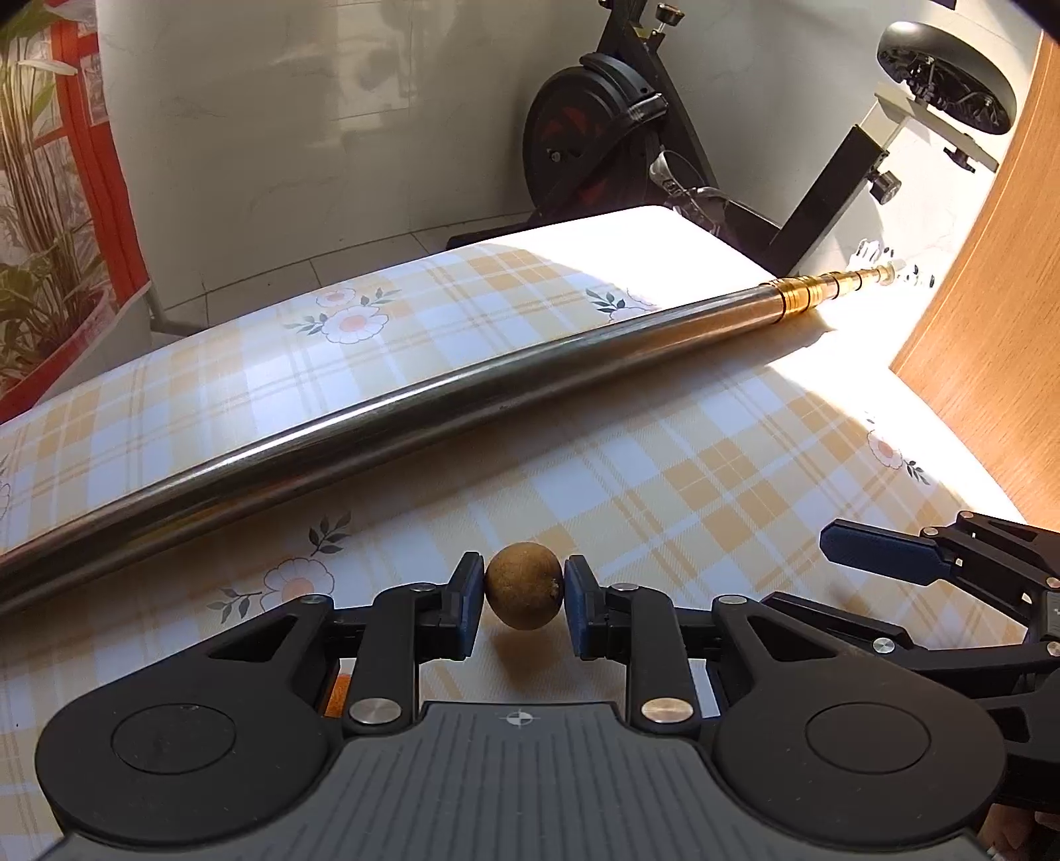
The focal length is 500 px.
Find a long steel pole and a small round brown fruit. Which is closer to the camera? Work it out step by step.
Long steel pole: pixel (411, 411), depth ≈ 20.2 cm
Small round brown fruit: pixel (524, 585), depth ≈ 14.0 cm
Comparison: 14.0 < 20.2
Closer: small round brown fruit
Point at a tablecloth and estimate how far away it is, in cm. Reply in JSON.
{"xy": [662, 477], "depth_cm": 22.1}
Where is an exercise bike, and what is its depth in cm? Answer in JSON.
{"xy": [596, 126], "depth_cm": 89.6}
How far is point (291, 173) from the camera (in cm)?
97.3
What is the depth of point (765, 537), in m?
0.205
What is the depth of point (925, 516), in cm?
21.9
